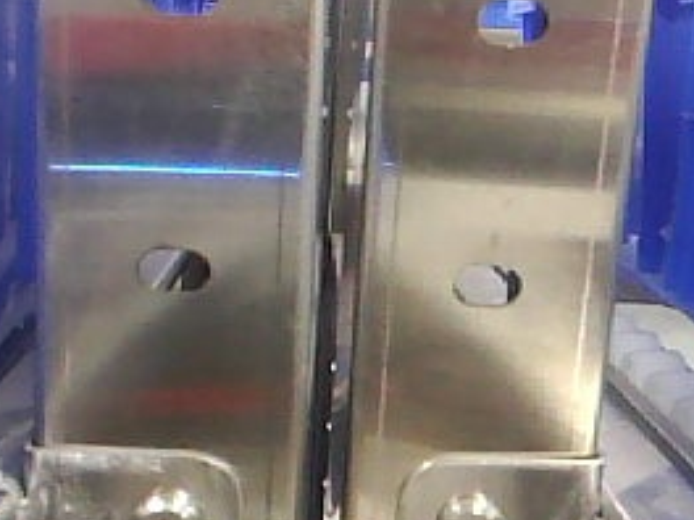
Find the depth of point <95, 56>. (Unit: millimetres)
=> 210
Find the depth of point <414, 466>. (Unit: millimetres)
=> 241
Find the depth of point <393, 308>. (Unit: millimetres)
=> 233
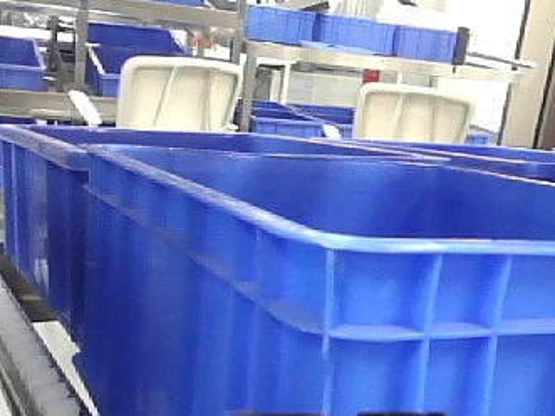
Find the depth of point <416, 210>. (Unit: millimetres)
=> 730
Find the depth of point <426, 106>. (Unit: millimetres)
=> 2593
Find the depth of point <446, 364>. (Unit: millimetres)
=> 274
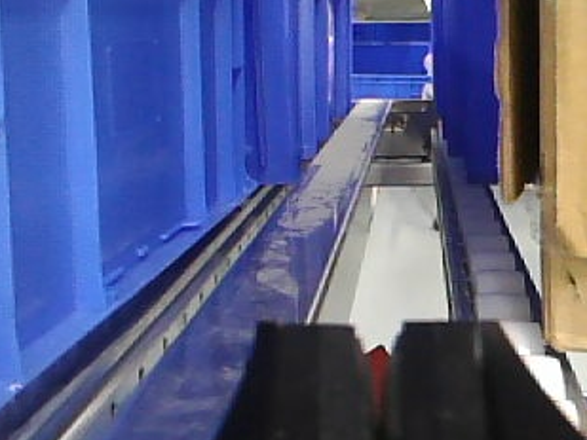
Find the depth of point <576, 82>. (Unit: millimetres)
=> 286
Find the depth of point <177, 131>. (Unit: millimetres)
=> 443
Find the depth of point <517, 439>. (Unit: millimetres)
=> 87
